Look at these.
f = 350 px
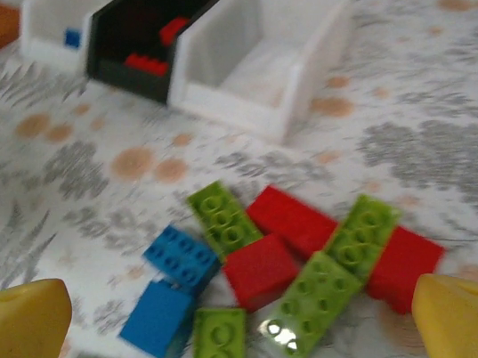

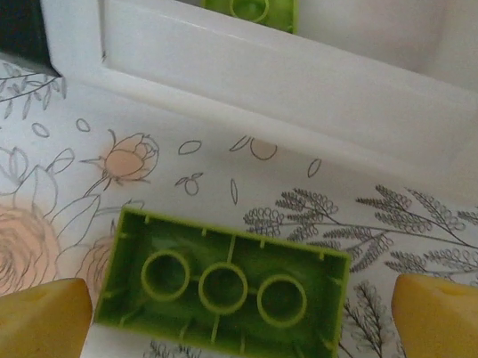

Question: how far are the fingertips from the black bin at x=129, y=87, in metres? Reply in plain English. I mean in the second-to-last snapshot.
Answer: The Euclidean distance from the gripper fingertips to the black bin at x=129, y=87 is 0.312 m.

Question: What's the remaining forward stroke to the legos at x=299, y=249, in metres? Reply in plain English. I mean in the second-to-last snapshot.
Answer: The forward distance from the fingertips along the approach axis to the legos at x=299, y=249 is 0.125 m.

